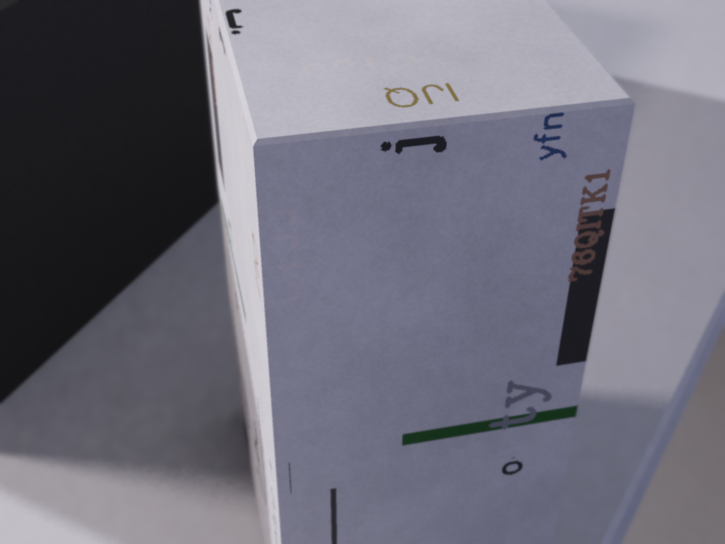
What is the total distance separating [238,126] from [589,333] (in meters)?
0.079

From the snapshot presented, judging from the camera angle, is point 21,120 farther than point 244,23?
Yes

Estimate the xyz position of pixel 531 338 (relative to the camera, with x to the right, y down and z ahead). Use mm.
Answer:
(32, 13, 200)

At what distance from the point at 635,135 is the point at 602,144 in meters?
0.307

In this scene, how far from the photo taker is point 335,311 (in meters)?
0.184

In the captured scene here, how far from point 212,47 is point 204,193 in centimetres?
18.9

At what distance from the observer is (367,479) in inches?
8.45

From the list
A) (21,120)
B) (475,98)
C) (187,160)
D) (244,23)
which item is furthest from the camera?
(187,160)

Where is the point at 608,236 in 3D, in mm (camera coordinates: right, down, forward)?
(45, -6, 188)

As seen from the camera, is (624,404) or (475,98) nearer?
(475,98)

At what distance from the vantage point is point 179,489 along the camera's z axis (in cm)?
30.7

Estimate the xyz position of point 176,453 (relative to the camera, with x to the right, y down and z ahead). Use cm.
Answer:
(-5.7, 5.6, 31.8)

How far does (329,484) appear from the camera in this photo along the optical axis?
0.698 ft

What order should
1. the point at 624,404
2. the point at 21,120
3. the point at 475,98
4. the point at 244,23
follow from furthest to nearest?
the point at 624,404 → the point at 21,120 → the point at 244,23 → the point at 475,98

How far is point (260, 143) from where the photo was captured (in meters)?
0.160

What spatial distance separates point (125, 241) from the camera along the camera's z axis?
0.371m

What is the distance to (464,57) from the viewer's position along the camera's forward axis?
18.2 centimetres

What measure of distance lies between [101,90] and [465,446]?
18.5 centimetres

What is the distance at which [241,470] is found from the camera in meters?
0.313

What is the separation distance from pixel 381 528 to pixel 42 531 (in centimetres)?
12.0

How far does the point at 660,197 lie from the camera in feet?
1.408

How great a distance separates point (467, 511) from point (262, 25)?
0.371ft
